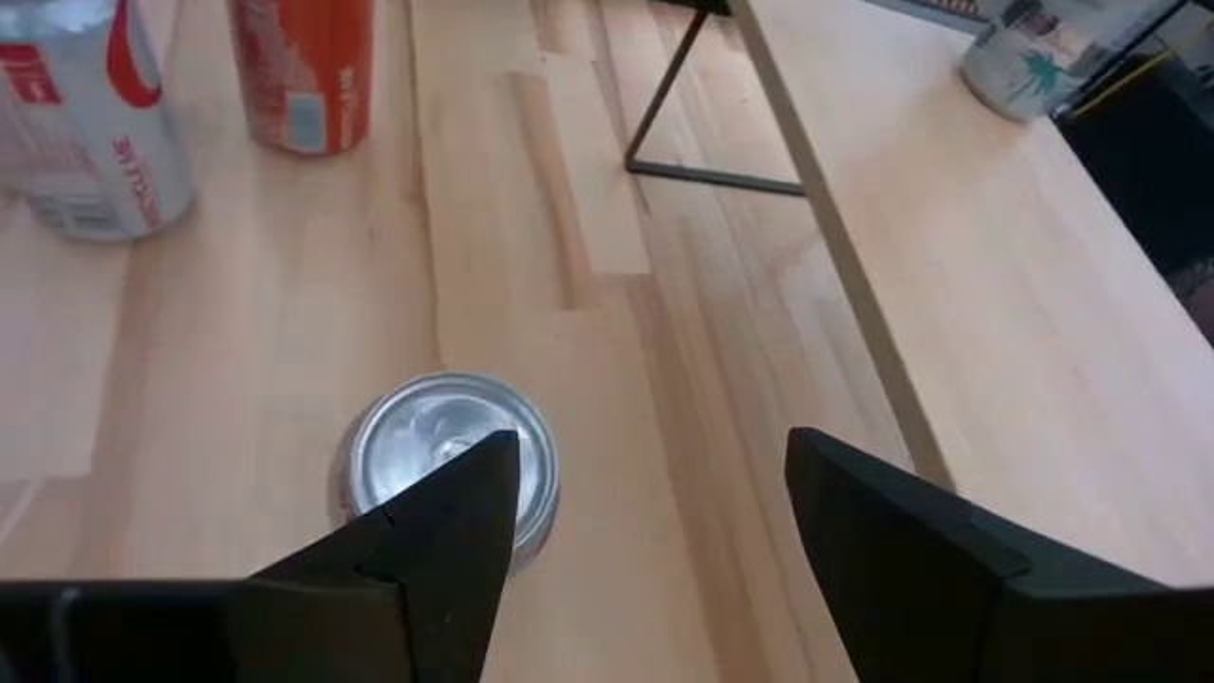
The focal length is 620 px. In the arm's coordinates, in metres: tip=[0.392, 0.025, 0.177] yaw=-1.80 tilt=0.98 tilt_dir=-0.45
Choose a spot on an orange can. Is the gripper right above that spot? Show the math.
Orange can: at (300, 38)
Going straight down, the gripper lands at: (489, 622)
Error right in the image ≈ -0.125 m
Error up in the image ≈ 0.223 m
Image right, in the arm's axes = (cos(yaw), sin(yaw)) = (cos(-1.80), sin(-1.80)) = (-0.227, -0.974)
Image up, in the arm's axes = (-sin(yaw), cos(yaw)) = (0.974, -0.227)
Move = error right × image right + error up × image up = -0.125 × (-0.227, -0.974) + 0.223 × (0.974, -0.227) = (0.246, 0.071) m
Goal = tip + move = (0.392, 0.025) + (0.246, 0.071) = (0.638, 0.096) m
Distance to move = √(0.246² + 0.071²) = 0.256 m
Lined up (within 0.02 m)? 0.256 ≥ 0.02, so no
